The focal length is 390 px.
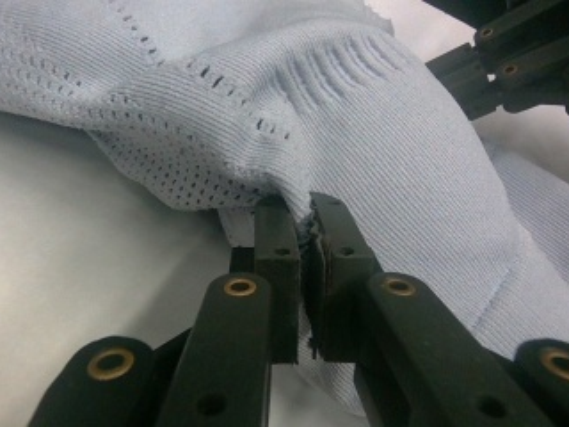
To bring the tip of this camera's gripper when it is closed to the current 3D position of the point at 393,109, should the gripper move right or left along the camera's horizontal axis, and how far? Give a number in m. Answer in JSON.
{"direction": "right", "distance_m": 0.031}

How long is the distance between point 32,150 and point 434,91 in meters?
0.153

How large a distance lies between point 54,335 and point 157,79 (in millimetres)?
84

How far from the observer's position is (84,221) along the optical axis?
0.138 meters

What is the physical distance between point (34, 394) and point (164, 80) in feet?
0.313

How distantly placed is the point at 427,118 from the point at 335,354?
0.272 ft

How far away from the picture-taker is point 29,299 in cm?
11.8

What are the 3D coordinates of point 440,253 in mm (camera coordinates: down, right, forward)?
(12, 46, 117)

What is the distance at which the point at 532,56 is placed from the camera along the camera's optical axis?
16.3cm

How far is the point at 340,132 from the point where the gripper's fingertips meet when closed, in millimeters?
35

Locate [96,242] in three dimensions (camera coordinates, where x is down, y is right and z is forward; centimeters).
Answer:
(1.1, -6.8, 13.5)

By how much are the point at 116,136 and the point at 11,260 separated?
58 mm

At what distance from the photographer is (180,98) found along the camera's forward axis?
0.096 m

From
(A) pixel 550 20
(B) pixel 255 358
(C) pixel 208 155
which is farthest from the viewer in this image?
(A) pixel 550 20

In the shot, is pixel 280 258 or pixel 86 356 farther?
pixel 280 258

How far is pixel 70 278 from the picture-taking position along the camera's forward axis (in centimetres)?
12.6

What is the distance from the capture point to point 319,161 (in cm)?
11.5

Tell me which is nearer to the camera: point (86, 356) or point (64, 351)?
point (86, 356)

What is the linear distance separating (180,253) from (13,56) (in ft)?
0.266

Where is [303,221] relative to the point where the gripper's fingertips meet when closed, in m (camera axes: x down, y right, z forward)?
(-0.006, 0.002, -0.015)

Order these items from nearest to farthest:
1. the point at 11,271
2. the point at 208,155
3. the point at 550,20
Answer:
the point at 208,155 → the point at 11,271 → the point at 550,20

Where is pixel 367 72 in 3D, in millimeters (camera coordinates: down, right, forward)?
(-45, 26, 125)

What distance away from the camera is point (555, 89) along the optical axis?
0.157 meters

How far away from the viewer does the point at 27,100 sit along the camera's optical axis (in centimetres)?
10.8

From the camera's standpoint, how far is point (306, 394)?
0.425 feet

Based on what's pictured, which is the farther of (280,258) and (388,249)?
(388,249)

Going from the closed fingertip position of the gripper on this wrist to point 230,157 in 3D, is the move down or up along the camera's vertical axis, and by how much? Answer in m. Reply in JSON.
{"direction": "up", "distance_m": 0.022}
